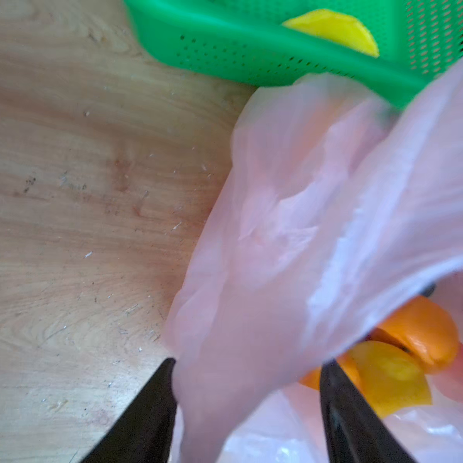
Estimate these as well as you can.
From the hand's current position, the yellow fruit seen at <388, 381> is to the right.
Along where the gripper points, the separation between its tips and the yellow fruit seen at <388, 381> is 0.07 m.
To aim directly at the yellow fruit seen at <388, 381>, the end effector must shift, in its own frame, down.
